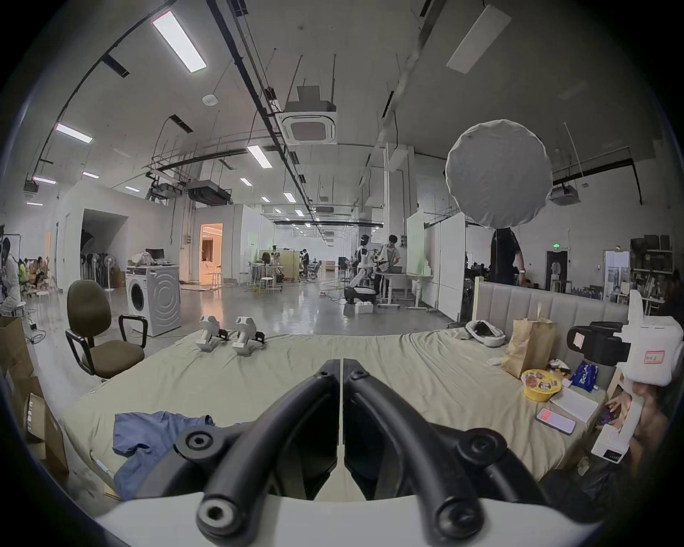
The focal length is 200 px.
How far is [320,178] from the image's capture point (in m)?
7.59

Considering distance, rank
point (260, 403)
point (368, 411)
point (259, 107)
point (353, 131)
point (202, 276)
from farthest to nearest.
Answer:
point (202, 276) > point (353, 131) > point (259, 107) > point (260, 403) > point (368, 411)

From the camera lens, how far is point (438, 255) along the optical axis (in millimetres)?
3725

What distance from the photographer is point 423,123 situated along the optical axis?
438.9 centimetres

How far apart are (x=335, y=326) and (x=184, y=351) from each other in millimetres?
2348

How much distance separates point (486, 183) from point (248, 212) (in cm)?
735.9

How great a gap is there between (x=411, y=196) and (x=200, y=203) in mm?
7832

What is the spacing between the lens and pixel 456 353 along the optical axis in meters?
0.90

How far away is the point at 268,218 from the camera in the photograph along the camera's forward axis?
7.45 meters

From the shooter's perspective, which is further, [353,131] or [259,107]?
[353,131]

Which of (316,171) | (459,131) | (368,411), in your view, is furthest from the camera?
(316,171)

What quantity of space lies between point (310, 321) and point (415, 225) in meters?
3.17

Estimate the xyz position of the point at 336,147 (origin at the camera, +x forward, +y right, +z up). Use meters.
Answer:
(6.137, -0.186, 4.386)

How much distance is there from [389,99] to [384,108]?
531 mm

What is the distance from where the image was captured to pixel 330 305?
439.9cm

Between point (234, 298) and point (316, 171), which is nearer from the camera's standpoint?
point (234, 298)

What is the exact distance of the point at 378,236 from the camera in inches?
286.03

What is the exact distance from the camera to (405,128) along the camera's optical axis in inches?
188.38

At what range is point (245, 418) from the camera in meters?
0.44

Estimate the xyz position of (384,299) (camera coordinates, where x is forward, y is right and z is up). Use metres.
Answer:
(4.663, 1.003, -0.583)

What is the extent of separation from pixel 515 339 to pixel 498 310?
19.58 inches

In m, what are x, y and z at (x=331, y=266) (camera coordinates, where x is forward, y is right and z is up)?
(7.148, -0.392, 0.270)

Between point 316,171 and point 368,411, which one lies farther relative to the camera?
point 316,171
